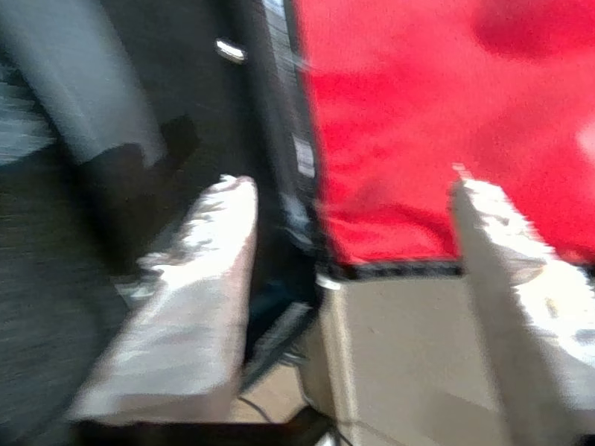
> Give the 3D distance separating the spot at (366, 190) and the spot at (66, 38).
~7.2 inches.
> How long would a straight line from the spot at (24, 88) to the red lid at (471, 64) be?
~8.1 inches.
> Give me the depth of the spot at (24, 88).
~7.1 inches.
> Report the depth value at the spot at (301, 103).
~10.9 inches.
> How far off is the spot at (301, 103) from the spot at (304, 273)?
~4.3 inches.
